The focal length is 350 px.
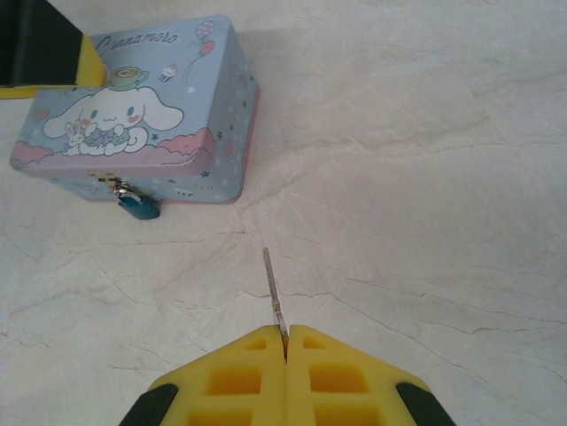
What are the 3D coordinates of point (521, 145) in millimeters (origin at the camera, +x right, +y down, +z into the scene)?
(169, -48, 241)

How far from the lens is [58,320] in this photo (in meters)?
0.299

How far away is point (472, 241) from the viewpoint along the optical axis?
0.229 metres

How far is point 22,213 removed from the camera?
1.173ft

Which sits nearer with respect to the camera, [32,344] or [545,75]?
[545,75]

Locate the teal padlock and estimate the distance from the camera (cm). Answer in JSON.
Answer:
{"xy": [137, 207], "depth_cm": 28.6}

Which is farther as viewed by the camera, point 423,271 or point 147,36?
point 147,36

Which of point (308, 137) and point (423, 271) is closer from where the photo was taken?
point (423, 271)

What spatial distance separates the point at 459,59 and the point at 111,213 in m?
0.329

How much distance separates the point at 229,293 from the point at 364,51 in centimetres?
23.7

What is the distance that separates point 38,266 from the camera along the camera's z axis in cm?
32.6

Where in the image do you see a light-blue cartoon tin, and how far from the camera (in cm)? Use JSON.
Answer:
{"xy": [133, 115], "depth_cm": 25.1}

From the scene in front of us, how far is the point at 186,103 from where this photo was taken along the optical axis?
0.239 m

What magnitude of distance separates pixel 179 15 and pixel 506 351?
1.454ft

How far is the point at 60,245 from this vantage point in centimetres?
32.8

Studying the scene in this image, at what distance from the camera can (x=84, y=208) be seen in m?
0.335

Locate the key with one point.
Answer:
(275, 293)

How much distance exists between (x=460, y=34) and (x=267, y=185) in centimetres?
20.4

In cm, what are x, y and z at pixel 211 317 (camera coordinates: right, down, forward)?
(-5.1, 7.7, 26.1)

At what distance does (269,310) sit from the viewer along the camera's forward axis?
25.1 centimetres
